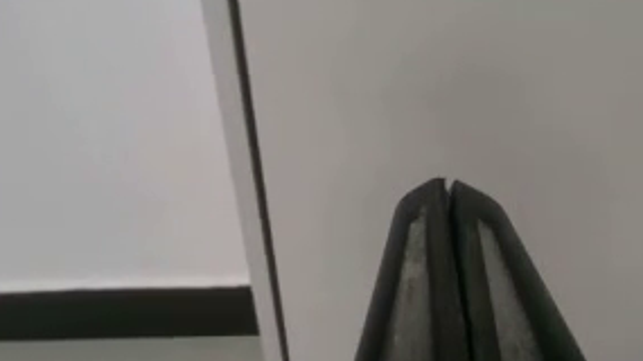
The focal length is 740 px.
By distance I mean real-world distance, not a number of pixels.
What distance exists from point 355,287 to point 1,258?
1.475ft

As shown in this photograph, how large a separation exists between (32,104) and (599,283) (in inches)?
16.53

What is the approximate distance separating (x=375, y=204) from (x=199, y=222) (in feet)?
1.195

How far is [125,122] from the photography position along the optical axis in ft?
1.843

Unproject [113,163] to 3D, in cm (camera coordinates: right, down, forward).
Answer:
(-15.8, -1.1, 58.5)

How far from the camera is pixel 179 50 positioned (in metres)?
0.522

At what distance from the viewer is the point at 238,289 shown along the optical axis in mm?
661

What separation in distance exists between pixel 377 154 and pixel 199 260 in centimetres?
41.3

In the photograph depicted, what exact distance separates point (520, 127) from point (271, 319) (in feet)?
0.430

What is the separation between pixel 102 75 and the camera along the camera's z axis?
0.536 meters

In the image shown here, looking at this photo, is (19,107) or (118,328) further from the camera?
(118,328)

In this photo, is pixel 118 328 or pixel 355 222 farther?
pixel 118 328

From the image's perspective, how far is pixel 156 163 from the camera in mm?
583

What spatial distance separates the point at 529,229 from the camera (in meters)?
0.285

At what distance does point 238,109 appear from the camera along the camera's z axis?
0.246 meters

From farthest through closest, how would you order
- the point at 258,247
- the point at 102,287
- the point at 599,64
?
the point at 102,287, the point at 258,247, the point at 599,64

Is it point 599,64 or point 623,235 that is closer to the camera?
point 599,64

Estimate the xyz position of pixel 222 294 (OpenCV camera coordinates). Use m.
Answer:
(-0.089, 0.103, 0.666)

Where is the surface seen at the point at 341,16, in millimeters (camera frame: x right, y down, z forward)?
(6, -49, 228)

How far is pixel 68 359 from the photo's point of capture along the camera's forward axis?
2.262 feet

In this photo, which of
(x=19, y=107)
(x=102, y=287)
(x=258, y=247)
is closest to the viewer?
(x=258, y=247)

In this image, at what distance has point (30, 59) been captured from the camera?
53.2cm

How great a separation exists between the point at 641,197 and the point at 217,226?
0.404 metres
